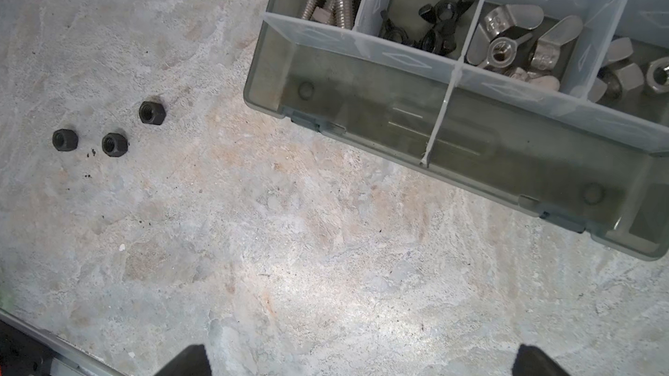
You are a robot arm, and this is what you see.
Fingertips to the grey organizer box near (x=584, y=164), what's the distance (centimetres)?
22.5 centimetres

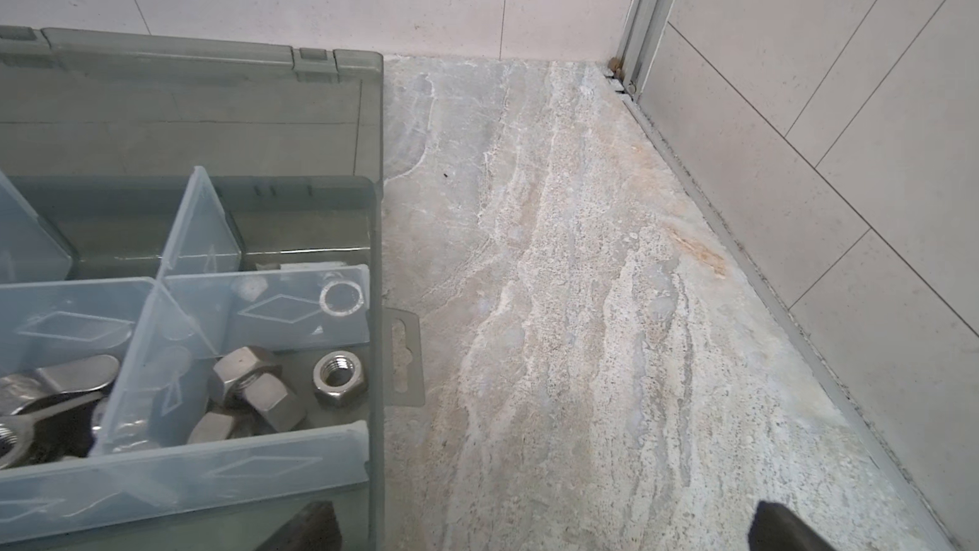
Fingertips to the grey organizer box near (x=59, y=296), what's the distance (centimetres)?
18.5 centimetres

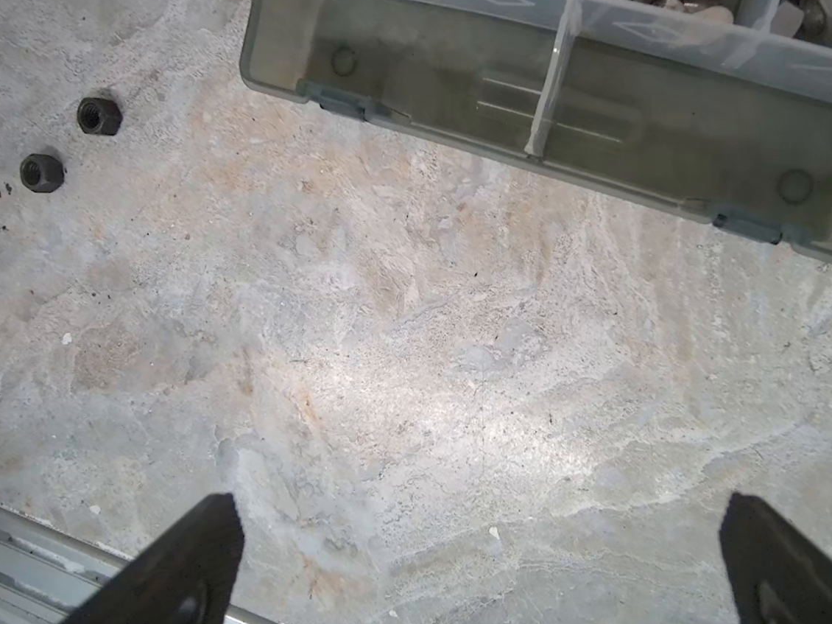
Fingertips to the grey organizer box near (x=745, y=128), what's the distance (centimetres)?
21.8 centimetres

